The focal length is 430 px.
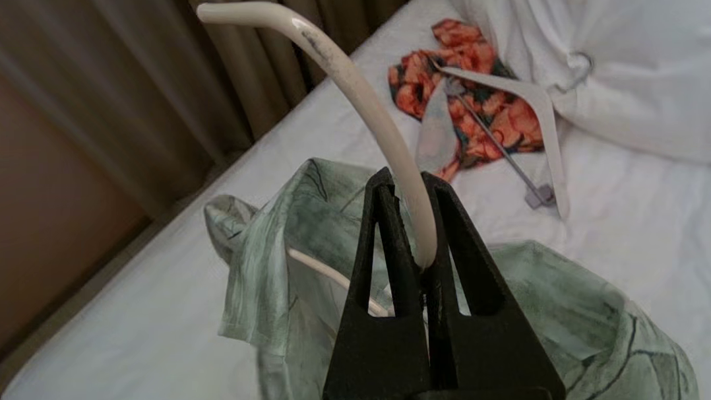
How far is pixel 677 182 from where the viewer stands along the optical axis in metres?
0.727

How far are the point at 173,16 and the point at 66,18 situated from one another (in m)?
0.310

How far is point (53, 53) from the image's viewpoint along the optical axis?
4.249 feet

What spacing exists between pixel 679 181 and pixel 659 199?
0.186 feet

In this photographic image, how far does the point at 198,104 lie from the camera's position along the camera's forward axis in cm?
169.3

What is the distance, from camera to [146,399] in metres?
0.680

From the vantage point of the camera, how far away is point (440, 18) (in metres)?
1.132

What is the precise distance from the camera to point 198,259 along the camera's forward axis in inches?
32.36

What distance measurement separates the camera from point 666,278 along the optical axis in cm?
63.0

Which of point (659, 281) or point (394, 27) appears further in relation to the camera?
point (394, 27)

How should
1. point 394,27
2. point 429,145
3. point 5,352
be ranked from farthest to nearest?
point 5,352 > point 394,27 > point 429,145

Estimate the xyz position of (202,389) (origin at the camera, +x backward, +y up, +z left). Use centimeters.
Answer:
(-67.4, -29.8, 24.1)

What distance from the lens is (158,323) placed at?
0.758 metres

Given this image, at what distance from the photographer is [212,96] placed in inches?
67.14

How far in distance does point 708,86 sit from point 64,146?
1.740 m

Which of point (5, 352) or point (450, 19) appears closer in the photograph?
point (450, 19)

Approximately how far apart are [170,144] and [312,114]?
91.6 cm

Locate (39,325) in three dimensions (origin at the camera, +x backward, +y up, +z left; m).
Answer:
(-1.615, -0.466, 1.171)

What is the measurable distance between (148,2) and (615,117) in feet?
4.661

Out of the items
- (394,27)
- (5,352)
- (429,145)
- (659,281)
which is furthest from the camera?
(5,352)

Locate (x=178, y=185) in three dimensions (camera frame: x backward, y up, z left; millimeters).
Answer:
(-1795, 63, 735)

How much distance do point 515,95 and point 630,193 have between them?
0.294 metres

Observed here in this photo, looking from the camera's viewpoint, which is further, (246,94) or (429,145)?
(246,94)
